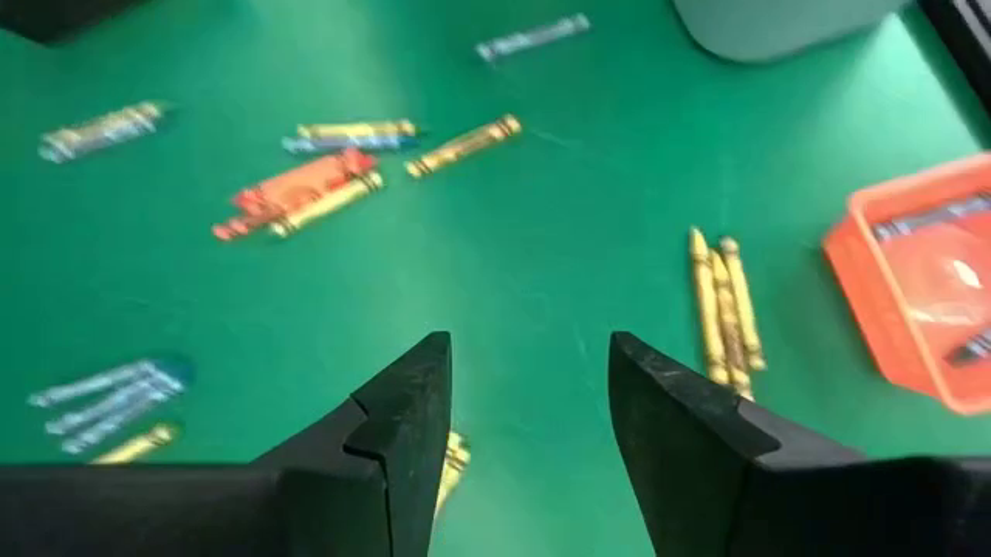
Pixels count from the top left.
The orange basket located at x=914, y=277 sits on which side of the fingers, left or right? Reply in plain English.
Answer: Right, no doubt.
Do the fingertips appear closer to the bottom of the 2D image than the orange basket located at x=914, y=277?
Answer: Yes.
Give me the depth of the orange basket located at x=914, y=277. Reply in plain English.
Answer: About 294 mm.
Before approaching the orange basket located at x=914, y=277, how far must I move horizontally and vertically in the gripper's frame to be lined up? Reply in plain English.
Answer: It's 239 mm right and 50 mm down in the gripper's frame.
